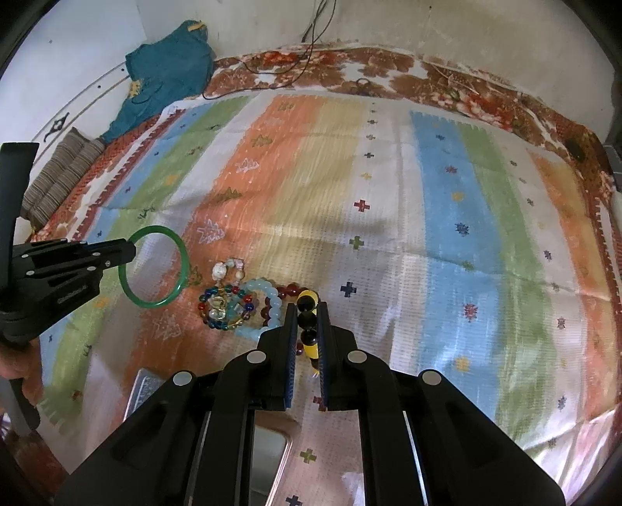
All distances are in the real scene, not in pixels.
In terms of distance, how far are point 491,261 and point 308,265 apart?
23.5 centimetres

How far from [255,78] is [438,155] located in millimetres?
586

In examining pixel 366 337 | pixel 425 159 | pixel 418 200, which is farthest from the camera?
pixel 425 159

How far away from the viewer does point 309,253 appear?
26.9cm

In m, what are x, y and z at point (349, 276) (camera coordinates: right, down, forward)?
(0.041, 0.023, 0.250)

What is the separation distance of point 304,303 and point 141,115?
854 millimetres

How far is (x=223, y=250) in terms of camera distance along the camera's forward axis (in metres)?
0.284

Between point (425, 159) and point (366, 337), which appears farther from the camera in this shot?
point (425, 159)

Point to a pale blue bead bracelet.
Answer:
[275, 313]

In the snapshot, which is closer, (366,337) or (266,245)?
(366,337)

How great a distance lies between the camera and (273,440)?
12.4cm

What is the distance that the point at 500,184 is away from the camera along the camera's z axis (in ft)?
1.031

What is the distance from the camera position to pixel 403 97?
18.77 inches

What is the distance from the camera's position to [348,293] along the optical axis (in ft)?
0.792

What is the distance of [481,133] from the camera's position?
15.63 inches

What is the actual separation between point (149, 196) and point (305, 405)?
16.07 inches

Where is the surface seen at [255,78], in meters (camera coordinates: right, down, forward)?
(-0.171, -0.548, 0.579)

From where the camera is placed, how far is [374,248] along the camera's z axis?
26.4cm
